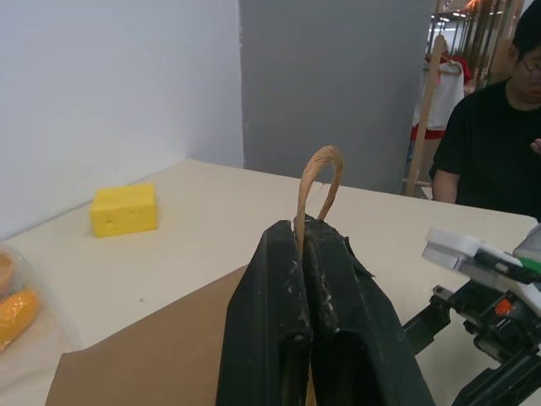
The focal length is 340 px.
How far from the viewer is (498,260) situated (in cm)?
19.8

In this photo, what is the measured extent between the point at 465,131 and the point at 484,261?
914 mm

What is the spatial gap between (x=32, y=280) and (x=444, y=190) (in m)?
1.03

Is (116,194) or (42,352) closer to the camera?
(42,352)

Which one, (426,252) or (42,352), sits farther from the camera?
(42,352)

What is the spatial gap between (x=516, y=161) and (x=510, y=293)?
0.89m

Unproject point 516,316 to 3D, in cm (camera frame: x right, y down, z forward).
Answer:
(15.4, 7.0, 20.8)

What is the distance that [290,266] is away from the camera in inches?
2.67

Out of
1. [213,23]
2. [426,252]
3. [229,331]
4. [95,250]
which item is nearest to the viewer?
[229,331]

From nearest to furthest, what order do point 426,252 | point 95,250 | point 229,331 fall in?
point 229,331
point 426,252
point 95,250

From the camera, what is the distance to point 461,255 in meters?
0.20

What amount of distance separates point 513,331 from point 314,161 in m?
0.20

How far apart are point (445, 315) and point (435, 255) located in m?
0.07

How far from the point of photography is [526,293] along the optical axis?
0.20 metres

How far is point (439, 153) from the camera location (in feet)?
3.35

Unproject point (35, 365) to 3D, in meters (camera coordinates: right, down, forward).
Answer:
(-0.227, 0.154, 0.320)

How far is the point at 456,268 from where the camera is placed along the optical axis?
205mm

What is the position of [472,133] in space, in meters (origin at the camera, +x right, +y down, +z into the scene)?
(0.580, -0.209, 0.950)

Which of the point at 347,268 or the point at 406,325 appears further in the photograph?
the point at 406,325

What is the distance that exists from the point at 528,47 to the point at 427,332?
2.977 feet

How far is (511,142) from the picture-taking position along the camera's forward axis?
904 millimetres

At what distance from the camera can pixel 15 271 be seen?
394mm

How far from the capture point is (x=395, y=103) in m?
0.91
